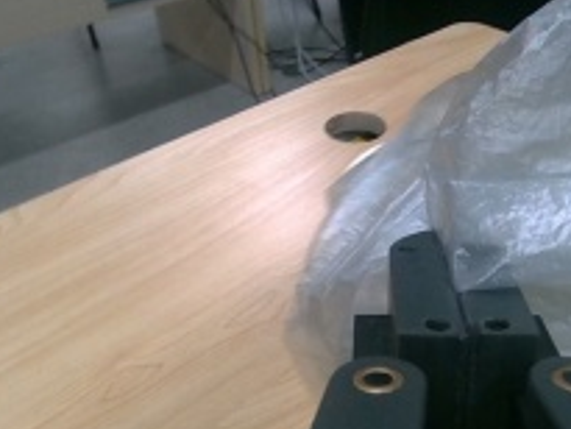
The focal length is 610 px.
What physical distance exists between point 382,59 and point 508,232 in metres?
0.50

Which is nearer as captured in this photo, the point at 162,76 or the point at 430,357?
the point at 430,357

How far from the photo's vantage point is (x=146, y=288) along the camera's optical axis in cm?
36.1

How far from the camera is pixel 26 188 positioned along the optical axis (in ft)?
5.00

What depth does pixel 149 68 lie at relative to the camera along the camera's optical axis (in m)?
2.00

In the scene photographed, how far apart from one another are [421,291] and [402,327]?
1.1cm

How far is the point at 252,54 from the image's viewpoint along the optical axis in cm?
171.4

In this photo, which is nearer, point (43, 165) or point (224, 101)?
point (43, 165)

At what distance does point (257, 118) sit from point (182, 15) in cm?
154.2

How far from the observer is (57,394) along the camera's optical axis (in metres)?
0.31

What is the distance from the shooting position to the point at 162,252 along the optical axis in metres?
0.39

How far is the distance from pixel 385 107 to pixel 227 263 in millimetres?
217

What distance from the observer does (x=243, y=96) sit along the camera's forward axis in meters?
1.80

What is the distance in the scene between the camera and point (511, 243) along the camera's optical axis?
101 mm

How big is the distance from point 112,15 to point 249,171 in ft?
3.89

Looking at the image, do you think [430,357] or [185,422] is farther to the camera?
[185,422]

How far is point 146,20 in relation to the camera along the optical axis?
2.30 metres

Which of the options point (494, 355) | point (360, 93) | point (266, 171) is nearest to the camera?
point (494, 355)

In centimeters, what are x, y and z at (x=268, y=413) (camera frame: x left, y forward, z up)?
(0.7, 28.4, -9.4)

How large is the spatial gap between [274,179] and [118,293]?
13.6 centimetres

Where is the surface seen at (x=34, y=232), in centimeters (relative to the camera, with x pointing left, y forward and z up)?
(15.6, 41.1, -1.2)

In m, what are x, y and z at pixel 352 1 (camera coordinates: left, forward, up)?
(-0.170, 1.525, 0.529)

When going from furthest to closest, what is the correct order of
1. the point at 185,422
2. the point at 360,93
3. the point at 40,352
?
the point at 360,93 > the point at 40,352 > the point at 185,422
